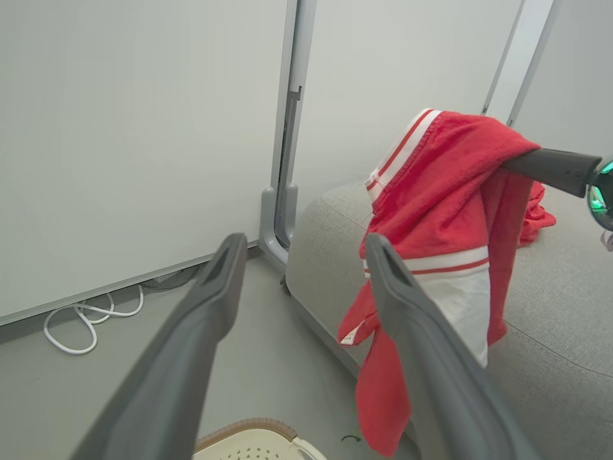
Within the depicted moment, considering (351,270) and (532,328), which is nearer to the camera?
(532,328)

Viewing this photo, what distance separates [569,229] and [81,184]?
0.873 meters

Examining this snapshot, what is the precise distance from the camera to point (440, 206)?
205 millimetres

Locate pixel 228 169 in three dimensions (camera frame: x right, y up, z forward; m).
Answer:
(-0.185, 0.143, 0.738)

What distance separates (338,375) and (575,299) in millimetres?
441

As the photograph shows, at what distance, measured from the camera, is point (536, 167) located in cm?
18.4

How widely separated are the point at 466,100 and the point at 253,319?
1.219 m

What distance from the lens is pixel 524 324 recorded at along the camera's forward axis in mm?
345

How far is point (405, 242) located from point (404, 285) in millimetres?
153

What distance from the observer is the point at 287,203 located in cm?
90.3

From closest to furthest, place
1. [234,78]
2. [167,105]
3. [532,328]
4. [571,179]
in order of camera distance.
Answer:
[571,179], [532,328], [167,105], [234,78]

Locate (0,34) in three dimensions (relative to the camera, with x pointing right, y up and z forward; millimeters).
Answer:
(-423, 269, 405)

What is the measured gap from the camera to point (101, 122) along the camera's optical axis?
53.4 centimetres

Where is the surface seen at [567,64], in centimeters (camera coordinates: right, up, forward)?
(100.6, 63.8, 110.8)

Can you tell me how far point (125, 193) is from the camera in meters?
0.616

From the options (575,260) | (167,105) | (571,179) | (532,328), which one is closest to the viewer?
(571,179)

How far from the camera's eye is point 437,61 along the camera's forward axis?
40.47 inches

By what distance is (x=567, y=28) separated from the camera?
1076mm

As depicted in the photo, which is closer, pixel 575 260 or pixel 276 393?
pixel 575 260

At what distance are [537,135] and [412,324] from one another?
1593 mm

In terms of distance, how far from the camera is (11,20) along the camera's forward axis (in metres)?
0.406

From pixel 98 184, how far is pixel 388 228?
574 millimetres

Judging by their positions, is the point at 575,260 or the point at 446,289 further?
the point at 575,260
